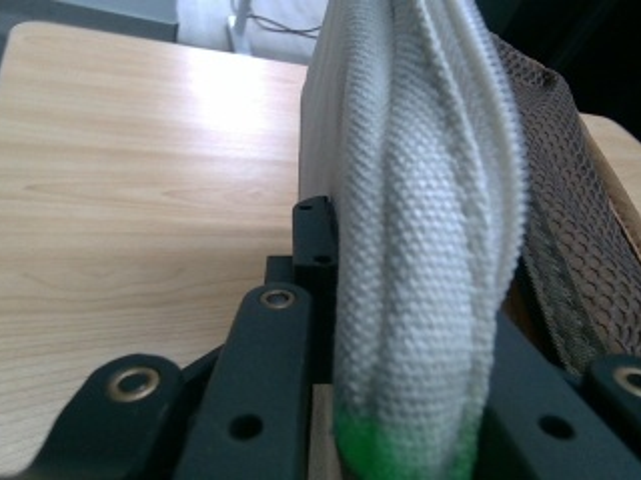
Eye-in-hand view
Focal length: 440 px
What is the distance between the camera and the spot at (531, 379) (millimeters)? 62 mm
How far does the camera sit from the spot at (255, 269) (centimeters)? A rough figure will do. 26 cm
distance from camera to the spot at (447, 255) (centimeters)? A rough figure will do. 6 cm
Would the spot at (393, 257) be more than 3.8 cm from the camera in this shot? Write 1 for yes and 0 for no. 1
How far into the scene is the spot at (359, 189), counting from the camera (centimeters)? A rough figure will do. 7 cm
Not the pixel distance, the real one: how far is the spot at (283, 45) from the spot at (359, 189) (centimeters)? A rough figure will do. 221 cm
